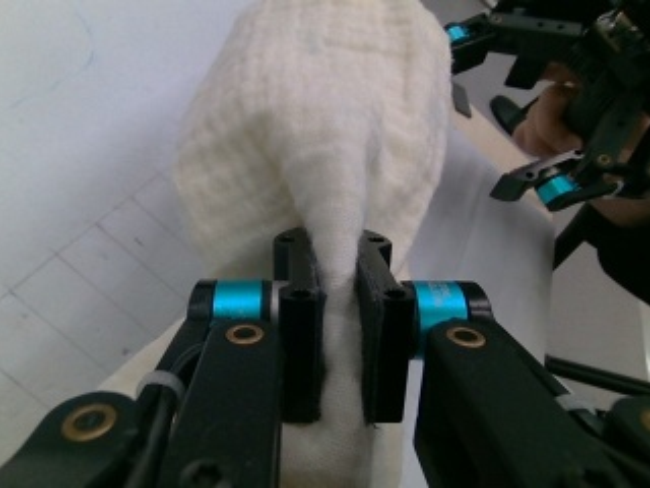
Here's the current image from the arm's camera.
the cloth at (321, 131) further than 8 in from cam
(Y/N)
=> N
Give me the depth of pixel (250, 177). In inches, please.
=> 3.9
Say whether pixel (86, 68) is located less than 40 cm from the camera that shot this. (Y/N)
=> Y
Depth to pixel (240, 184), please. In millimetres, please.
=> 100
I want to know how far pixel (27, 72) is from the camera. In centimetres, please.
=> 17.7
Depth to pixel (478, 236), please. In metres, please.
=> 0.315
